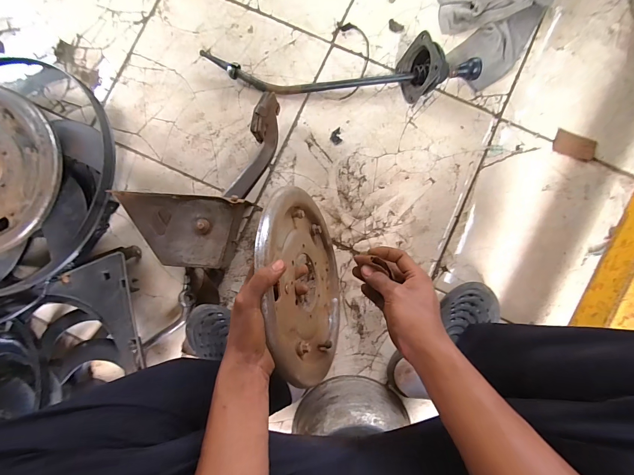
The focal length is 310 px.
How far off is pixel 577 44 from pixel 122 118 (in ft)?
3.202

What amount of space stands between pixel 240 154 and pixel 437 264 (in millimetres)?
473

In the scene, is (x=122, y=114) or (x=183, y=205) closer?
(x=183, y=205)

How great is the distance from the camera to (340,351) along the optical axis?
0.621 metres

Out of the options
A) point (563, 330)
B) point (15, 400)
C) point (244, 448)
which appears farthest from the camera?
point (15, 400)

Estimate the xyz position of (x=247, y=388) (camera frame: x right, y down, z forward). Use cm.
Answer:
(-7.4, 16.0, 32.5)

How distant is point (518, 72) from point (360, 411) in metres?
0.747

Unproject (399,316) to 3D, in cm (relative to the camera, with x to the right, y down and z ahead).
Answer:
(9.3, 8.9, 34.8)

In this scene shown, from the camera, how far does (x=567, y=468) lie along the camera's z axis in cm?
26.8

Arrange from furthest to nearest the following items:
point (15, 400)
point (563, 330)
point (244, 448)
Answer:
point (15, 400), point (563, 330), point (244, 448)

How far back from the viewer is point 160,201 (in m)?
0.561

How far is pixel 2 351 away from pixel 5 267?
15.0cm

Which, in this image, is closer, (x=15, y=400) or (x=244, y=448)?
(x=244, y=448)

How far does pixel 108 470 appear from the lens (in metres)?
0.284

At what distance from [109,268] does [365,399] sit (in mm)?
535

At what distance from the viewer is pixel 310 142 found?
651mm

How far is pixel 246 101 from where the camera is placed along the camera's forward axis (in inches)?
25.63

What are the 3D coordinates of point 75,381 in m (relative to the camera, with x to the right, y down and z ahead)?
(-0.451, 0.268, 0.571)

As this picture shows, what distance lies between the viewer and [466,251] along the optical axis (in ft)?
2.095

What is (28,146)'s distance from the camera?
1.686 ft

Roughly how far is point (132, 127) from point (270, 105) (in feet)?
1.031

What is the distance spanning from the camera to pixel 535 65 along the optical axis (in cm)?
65.3

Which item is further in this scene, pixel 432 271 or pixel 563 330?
pixel 432 271
